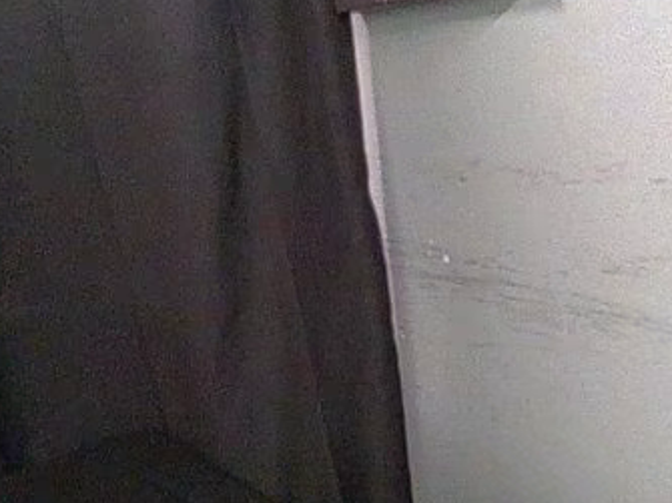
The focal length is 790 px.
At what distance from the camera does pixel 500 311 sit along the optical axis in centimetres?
89.0

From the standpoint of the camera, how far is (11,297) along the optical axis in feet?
2.87

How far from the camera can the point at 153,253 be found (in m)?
0.94

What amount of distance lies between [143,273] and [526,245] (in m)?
0.44

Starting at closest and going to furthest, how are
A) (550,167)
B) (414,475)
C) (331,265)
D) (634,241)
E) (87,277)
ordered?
(634,241), (550,167), (87,277), (331,265), (414,475)

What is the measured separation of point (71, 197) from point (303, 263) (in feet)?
0.93

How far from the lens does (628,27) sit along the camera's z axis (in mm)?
699

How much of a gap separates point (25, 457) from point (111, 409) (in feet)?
0.36

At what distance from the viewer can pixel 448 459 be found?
3.312ft

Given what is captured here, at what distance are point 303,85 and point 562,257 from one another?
363mm

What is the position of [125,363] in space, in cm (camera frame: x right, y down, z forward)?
(-25.4, 13.6, 95.7)

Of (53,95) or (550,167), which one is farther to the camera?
(53,95)

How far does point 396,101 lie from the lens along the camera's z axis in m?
0.94

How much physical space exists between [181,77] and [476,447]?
0.56 meters

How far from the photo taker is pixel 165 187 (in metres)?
0.93

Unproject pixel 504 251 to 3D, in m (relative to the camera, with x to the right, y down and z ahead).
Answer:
(0.185, 0.000, 0.865)

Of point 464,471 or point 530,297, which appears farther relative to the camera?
point 464,471

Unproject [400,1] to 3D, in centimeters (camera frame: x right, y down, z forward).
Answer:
(6.9, -27.0, 85.4)

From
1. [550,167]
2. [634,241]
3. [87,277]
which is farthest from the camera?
[87,277]

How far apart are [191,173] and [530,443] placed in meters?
0.50

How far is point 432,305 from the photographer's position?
3.182ft

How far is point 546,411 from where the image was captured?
871 mm

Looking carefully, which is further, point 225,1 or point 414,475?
point 414,475
